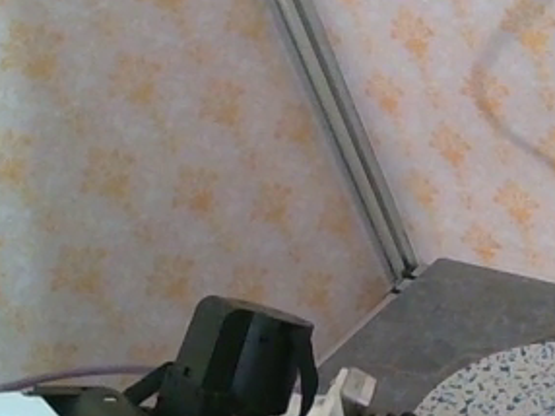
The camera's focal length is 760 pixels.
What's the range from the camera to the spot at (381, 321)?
About 85.5 cm.

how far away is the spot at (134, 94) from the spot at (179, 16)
About 8.9 cm.

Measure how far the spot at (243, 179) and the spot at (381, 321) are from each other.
About 21.9 cm.

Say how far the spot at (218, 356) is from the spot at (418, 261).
About 56.7 cm.

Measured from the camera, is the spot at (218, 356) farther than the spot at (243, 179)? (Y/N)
N.

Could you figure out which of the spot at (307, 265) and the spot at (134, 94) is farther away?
The spot at (307, 265).

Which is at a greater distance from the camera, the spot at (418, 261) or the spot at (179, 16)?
The spot at (418, 261).

